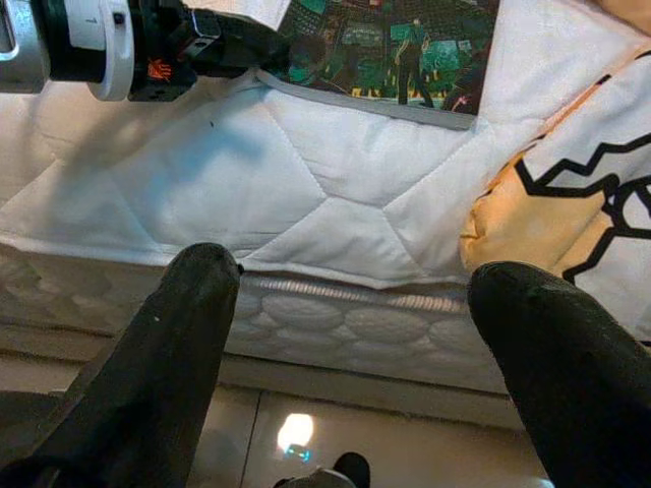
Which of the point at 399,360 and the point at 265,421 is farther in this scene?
the point at 265,421

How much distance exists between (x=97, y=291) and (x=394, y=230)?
0.291 m

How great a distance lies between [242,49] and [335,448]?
65.2cm

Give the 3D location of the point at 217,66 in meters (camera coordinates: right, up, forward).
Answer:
(-0.065, 0.105, 0.248)

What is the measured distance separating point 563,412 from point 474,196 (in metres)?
0.200

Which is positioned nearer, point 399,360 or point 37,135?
point 37,135

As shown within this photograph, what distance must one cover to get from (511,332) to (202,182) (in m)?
0.235

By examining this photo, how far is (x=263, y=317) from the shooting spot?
0.385 meters

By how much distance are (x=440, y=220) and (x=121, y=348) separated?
22.2 cm

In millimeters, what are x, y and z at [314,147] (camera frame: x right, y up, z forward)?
(-6, 60, 269)

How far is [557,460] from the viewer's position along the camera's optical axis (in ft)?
0.239

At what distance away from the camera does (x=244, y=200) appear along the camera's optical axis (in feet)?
0.909

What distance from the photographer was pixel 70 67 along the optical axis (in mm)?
194

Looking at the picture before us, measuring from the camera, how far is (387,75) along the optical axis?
0.275m

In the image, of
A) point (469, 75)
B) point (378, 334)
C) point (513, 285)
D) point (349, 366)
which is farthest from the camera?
point (349, 366)

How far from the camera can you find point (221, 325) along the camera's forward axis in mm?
88

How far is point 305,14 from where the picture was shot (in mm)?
296

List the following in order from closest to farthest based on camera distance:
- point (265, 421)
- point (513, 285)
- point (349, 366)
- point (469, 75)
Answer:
point (513, 285) → point (469, 75) → point (349, 366) → point (265, 421)

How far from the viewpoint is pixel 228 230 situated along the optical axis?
0.284m

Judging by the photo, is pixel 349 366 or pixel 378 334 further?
pixel 349 366

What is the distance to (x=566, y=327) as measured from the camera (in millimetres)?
69

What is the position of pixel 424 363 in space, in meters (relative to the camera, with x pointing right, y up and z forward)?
(0.101, -0.123, 0.416)

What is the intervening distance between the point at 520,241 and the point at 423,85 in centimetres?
11.7
